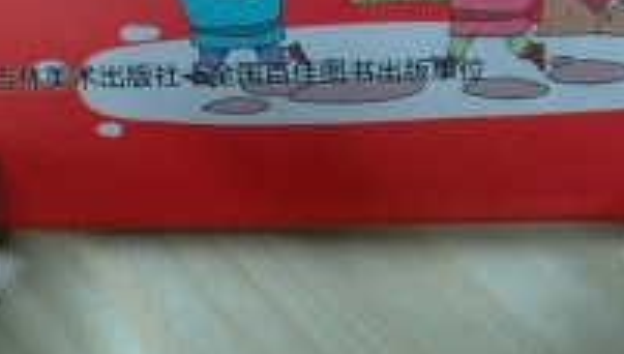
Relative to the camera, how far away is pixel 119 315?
9.3 centimetres

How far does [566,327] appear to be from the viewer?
0.099m

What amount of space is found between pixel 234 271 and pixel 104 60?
35 millimetres

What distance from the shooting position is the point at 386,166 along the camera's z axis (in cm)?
8.5

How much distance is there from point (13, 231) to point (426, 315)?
57 millimetres

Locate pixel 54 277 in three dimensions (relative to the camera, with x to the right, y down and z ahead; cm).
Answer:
(-3.5, 1.4, 9.0)

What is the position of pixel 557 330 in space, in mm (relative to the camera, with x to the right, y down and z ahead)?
(33, 21, 98)

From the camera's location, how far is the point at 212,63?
3.11 inches

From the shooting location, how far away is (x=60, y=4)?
7.6 centimetres

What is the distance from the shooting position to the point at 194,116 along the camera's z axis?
8.1 centimetres

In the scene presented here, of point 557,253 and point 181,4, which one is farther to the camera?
point 557,253

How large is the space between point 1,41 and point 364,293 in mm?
58

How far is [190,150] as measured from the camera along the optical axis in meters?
0.082

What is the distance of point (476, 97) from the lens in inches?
3.24

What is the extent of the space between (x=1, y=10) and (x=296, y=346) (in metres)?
0.057

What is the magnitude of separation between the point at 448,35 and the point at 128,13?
0.123 feet

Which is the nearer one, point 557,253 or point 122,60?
point 122,60

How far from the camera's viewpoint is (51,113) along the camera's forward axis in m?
0.080

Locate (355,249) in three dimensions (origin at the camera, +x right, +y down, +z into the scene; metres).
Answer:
(0.006, 0.010, 0.096)

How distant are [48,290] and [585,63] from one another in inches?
2.97
